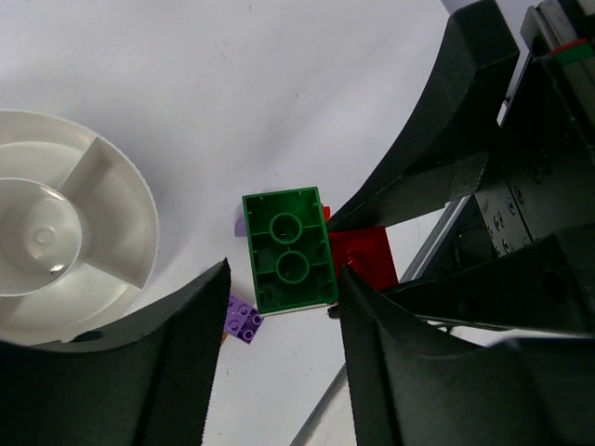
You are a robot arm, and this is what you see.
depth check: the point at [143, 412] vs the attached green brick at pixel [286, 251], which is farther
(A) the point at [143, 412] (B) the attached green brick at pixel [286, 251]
(B) the attached green brick at pixel [286, 251]
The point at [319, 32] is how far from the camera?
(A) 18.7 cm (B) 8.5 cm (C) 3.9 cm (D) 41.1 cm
(D) 41.1 cm
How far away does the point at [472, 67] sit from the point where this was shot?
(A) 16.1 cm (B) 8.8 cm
(B) 8.8 cm
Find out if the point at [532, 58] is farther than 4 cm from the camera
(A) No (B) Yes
(B) Yes
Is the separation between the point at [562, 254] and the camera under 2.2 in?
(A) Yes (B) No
(B) No
